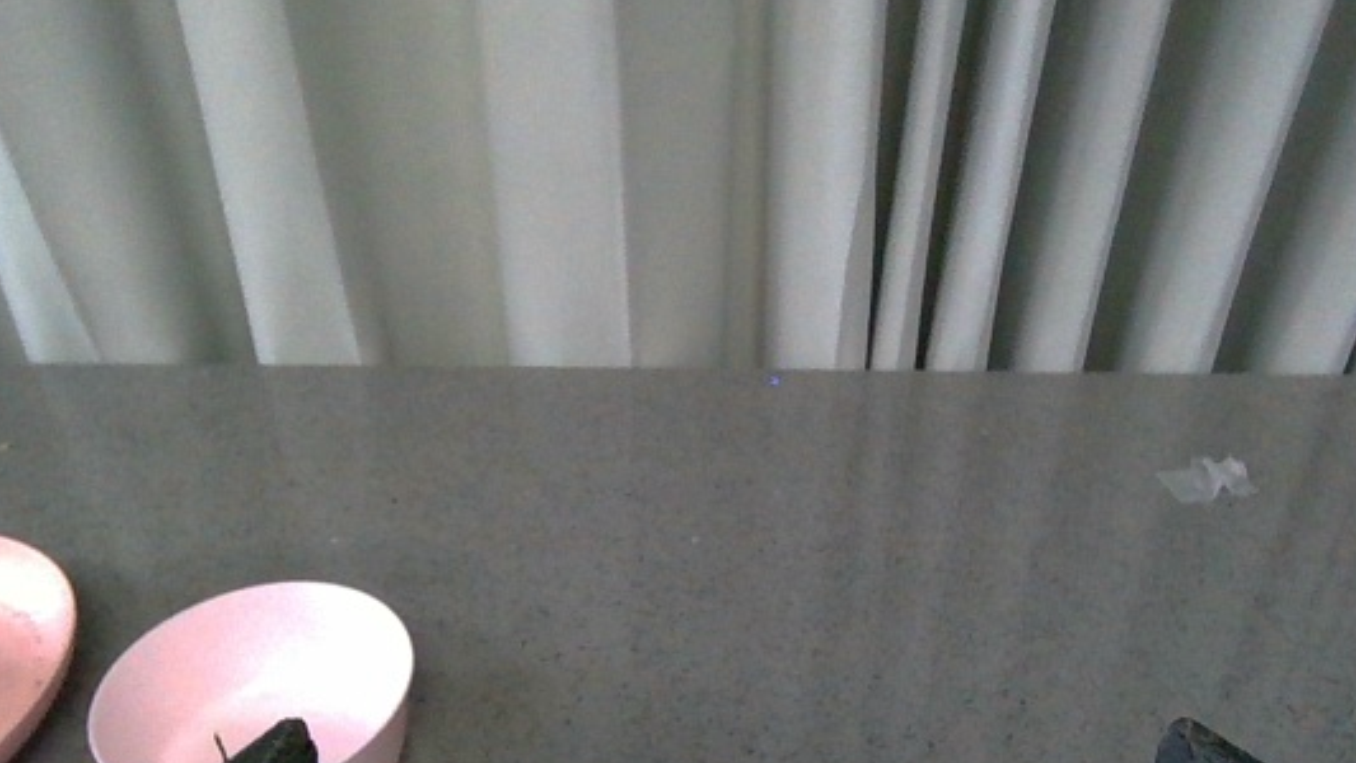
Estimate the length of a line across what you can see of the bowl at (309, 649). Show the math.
Actual size: about 12.2 cm
Edges: (102, 679), (406, 721)
Apparent size = sqrt((406 - 102)^2 + (721 - 679)^2) = 307 px
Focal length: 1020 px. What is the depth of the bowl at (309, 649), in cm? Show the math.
Depth = focal length * actual size / apparent size = 1020 * 12.2 / 307 = 40.5 cm
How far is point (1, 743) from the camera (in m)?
0.391
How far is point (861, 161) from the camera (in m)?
0.619
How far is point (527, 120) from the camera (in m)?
0.630
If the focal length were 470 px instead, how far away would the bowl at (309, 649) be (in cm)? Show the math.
Depth = focal length * actual size / apparent size = 470 * 12.2 / 307 = 18.7 cm
